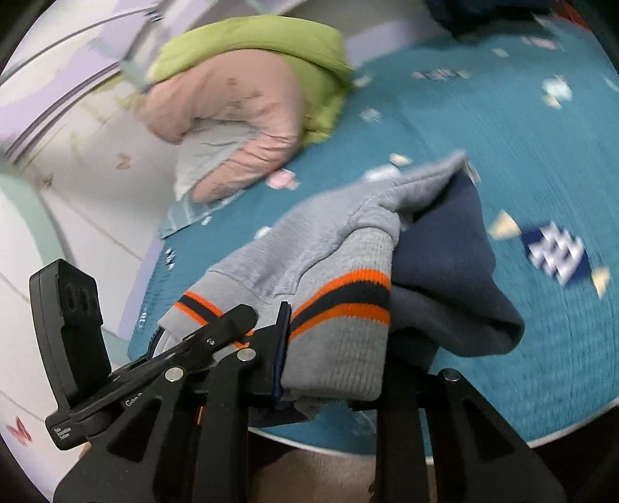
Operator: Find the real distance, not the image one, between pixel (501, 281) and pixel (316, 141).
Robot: roughly 0.519 m
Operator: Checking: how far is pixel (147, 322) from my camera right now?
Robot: roughly 0.629 m
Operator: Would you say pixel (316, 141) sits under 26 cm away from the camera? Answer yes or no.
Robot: no
